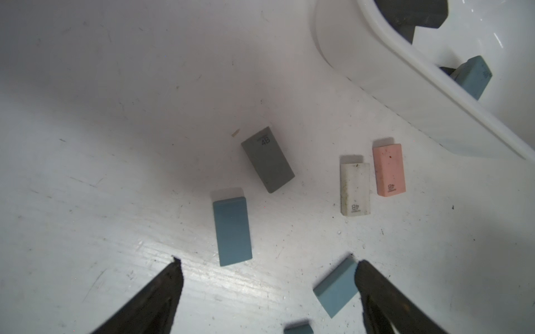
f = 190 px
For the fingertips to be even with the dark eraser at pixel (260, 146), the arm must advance 72 mm.
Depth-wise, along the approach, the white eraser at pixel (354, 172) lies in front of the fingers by 81 mm.
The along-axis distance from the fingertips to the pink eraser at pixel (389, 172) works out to 89 mm.
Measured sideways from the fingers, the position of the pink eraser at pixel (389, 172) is 114 mm to the right.
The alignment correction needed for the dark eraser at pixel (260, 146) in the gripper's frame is 4 mm to the left and 33 mm up.
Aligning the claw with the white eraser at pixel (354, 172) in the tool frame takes 77 mm to the right and 7 mm up.
